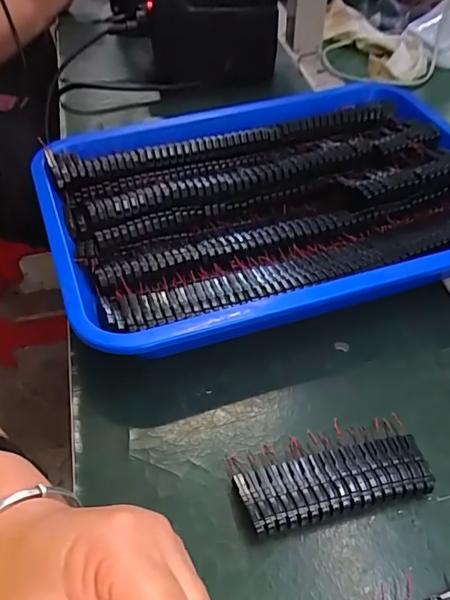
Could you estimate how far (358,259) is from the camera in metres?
0.371

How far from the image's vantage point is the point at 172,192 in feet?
1.339

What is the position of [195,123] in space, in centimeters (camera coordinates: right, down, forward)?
(-2.7, -15.3, 51.4)

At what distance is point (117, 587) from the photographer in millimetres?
141

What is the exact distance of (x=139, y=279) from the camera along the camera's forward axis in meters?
0.372

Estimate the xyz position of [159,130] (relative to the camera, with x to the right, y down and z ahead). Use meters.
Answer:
(-0.060, -0.145, 0.506)

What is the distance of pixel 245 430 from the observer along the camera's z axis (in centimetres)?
29.5

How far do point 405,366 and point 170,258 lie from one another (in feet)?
0.609

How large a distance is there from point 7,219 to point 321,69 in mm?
654

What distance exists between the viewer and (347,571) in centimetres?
23.0

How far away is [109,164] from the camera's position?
443 millimetres

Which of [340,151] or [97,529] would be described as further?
[340,151]

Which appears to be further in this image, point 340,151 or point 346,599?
point 340,151

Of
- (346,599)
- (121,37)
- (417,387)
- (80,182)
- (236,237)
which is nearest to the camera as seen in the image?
(346,599)

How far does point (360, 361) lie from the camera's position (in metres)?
0.344

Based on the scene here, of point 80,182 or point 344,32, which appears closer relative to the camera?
point 80,182

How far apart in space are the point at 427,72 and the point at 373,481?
600 mm

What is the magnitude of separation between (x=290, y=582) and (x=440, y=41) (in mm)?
696

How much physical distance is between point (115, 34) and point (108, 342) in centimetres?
56.5

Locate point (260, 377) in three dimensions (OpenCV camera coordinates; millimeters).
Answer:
(25, 57, 330)

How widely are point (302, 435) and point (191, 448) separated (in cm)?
7.0

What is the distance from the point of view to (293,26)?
75.8 centimetres

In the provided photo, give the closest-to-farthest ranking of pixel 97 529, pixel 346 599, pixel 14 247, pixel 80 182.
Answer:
pixel 97 529 → pixel 346 599 → pixel 80 182 → pixel 14 247
